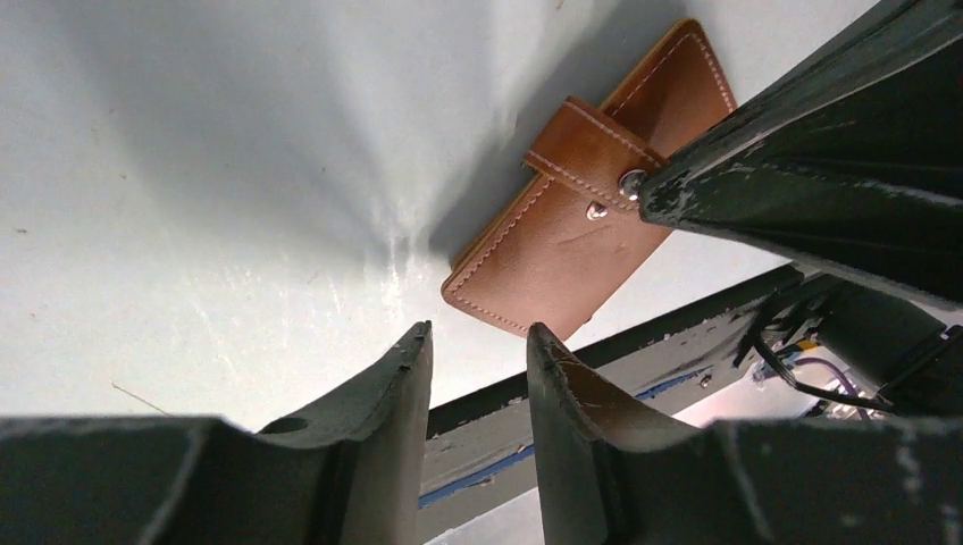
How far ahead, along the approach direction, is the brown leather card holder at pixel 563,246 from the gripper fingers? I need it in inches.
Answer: 1.2 in.
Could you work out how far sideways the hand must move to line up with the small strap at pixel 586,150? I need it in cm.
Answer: Right 3.0 cm.
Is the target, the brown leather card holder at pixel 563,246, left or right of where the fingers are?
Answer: Right.
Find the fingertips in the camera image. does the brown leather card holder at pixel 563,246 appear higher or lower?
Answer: Higher.
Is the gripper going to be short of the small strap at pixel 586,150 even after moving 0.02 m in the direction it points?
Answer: Yes.
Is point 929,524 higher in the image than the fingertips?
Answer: No.
